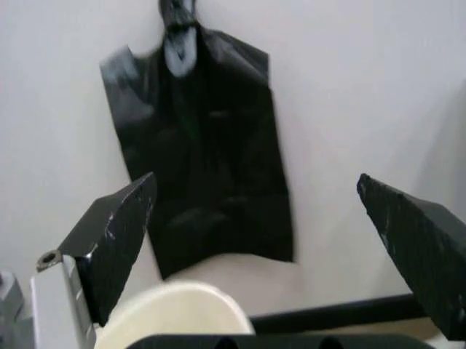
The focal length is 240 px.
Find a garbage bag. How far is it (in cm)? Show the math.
Position in the image: (191, 103)
Endpoints: (121, 146), (274, 123)
Apparent size = sqrt((274 - 121)^2 + (146 - 123)^2) = 155 px
True size: about 26.7 cm
Distance = focal length * true size / apparent size = 240 * 26.7 / 155 = 41.3 cm
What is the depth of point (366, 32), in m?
0.409
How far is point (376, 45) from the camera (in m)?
0.413
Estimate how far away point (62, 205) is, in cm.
54.3
